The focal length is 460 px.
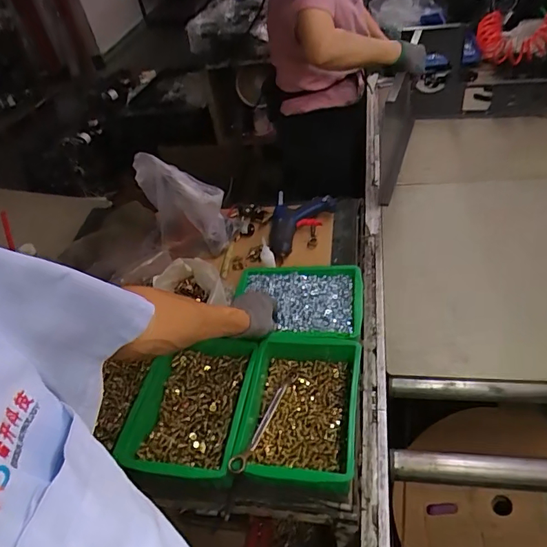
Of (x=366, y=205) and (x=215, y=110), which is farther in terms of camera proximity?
(x=215, y=110)

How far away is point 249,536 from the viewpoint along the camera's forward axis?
0.992m

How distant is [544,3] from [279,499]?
2343 millimetres

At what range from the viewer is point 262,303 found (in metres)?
0.791

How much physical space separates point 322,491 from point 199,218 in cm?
60.1

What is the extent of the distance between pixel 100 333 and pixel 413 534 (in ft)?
2.542

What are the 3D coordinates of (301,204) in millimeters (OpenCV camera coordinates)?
(72, -176, 1175)

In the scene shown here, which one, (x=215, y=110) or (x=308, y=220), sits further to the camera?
(x=215, y=110)

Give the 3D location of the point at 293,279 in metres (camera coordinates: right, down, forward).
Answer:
(0.041, 0.012, 0.923)

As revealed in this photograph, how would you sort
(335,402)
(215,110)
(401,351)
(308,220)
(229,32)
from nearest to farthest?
(335,402) < (401,351) < (308,220) < (229,32) < (215,110)

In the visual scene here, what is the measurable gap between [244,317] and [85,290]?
367 mm

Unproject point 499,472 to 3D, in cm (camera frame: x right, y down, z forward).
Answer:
(34.8, 30.7, 70.4)

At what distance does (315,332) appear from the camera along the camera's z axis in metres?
0.822

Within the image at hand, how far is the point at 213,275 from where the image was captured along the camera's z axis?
82.5 cm

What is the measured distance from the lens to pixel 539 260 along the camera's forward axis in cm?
104.9

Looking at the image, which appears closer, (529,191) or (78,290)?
(78,290)

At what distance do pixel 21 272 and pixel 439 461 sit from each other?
666 millimetres

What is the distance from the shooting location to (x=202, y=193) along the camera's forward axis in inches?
38.06

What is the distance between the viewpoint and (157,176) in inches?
37.66

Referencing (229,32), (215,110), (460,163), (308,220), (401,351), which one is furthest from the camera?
(215,110)

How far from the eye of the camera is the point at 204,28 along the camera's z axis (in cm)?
192.1

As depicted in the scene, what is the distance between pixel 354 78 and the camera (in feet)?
4.594

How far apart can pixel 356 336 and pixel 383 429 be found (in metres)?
0.158
